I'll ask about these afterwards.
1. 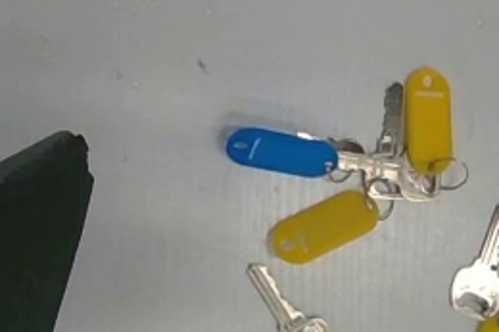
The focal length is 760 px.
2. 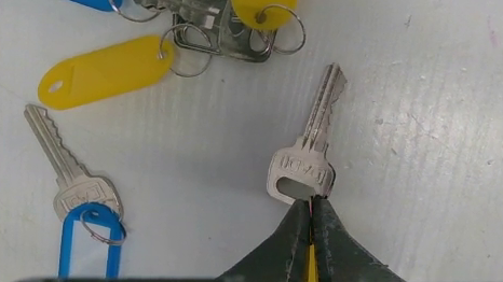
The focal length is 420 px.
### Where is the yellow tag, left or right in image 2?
left

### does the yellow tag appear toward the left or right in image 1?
right

